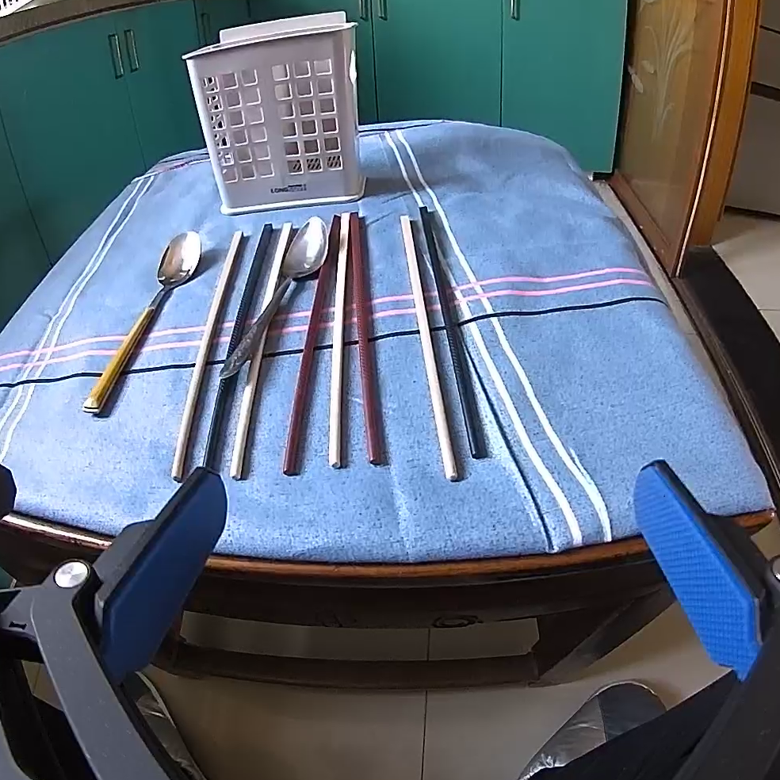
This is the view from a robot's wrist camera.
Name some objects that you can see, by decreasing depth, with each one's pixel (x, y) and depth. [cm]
1. dark red chopstick: [357, 242], 35.9 cm
2. white plastic basket: [275, 100], 35.8 cm
3. metal spoon: [181, 258], 34.2 cm
4. metal spoon: [304, 256], 33.7 cm
5. black chopstick: [225, 385], 25.3 cm
6. dark red chopstick: [300, 406], 24.1 cm
7. black chopstick: [477, 445], 22.0 cm

